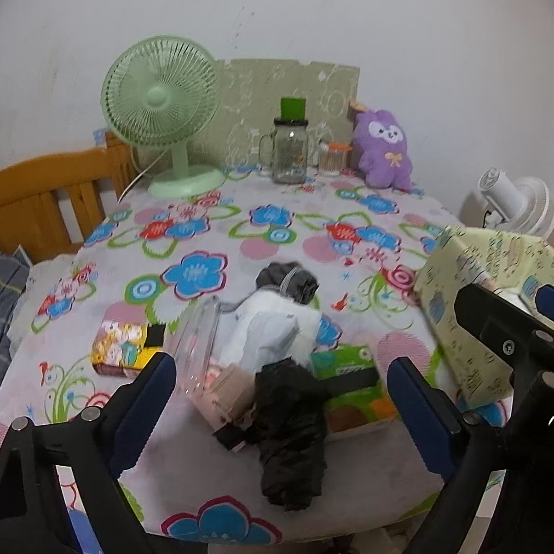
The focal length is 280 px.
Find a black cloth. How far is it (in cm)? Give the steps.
Position in the image: (301, 286)
Endpoints: (261, 270), (317, 289)
Apparent size = sqrt((317 - 261)^2 + (289 - 270)^2) = 59 px
True size: about 6.0 cm
Depth = focal length * true size / apparent size = 280 * 6.0 / 59 = 28.5 cm
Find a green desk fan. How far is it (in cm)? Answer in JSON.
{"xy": [160, 89], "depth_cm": 35.1}
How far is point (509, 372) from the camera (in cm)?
15.1
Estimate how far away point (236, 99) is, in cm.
57.2
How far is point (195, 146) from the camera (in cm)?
63.1
